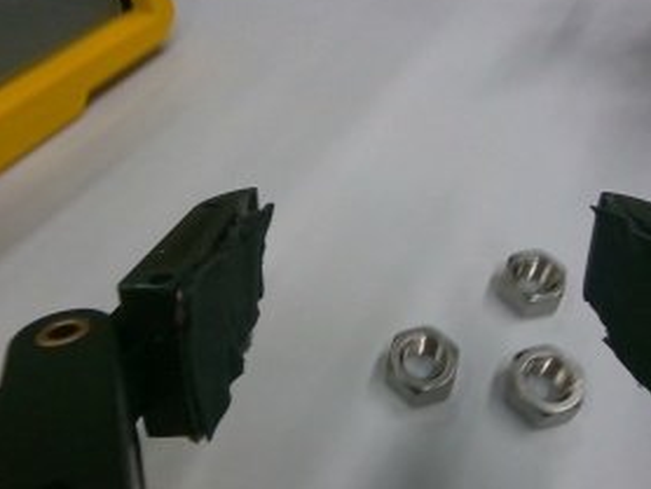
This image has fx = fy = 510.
Toward the silver hex nut near [530, 279]: must the small steel hex nut near [422, 359] shift left or right in the frame?
right
Is the small steel hex nut near [422, 359] narrow enough for the jaws at an opening of 1 cm?
No.
Which direction on screen, down or up, brings the silver hex nut near [530, 279] to the small steel hex nut near [422, 359]?
down
Is the width of the silver hex nut near [530, 279] greater than 1 cm?
Yes.
